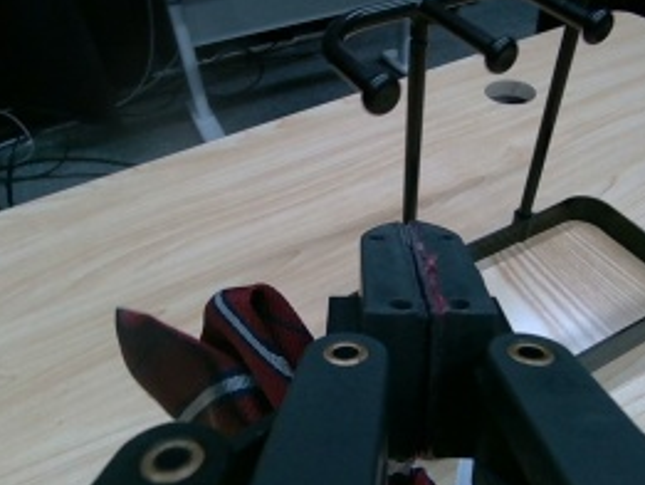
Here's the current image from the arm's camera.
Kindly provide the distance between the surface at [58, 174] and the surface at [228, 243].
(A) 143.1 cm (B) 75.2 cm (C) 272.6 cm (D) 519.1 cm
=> (A)
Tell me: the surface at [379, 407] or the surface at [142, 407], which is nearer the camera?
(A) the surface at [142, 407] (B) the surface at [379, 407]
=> (B)
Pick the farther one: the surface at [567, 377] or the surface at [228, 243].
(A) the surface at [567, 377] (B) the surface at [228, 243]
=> (B)
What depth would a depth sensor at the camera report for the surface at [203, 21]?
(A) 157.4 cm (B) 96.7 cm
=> (A)
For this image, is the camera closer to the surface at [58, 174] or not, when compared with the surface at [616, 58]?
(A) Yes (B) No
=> (B)
